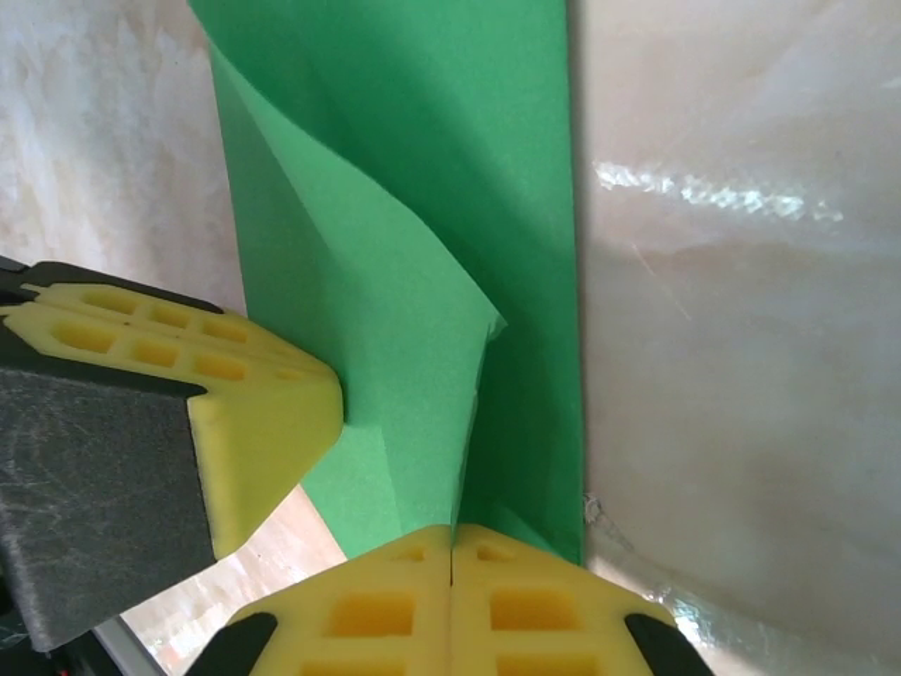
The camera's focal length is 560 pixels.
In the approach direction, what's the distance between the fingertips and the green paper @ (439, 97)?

0.030 meters from the fingertips.

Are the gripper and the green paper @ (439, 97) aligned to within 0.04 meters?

no

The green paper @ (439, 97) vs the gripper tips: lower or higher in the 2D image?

In the 2D image, the green paper @ (439, 97) appears higher than the gripper tips.

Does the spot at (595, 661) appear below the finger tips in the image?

Yes.

